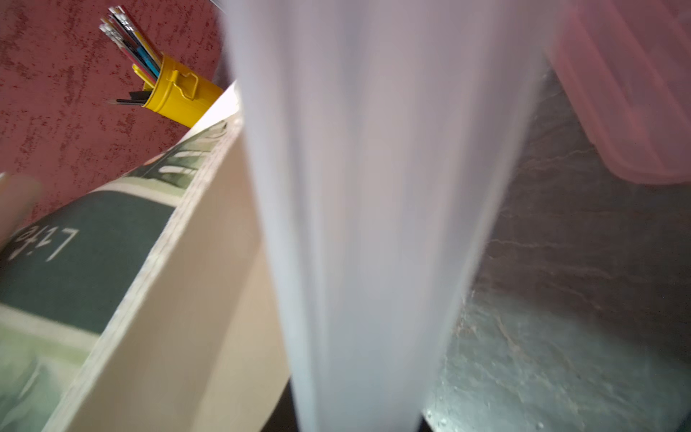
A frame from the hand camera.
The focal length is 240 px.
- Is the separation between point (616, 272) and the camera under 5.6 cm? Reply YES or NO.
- NO.
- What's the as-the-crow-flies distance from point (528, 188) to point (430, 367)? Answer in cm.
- The distance is about 13.2 cm.
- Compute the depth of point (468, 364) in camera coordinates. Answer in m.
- Approximately 0.159 m.
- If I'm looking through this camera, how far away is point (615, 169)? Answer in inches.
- Somewhere near 5.2 in.
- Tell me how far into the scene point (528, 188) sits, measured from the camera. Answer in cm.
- It's 15.8 cm away.
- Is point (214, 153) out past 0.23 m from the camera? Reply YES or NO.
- NO.
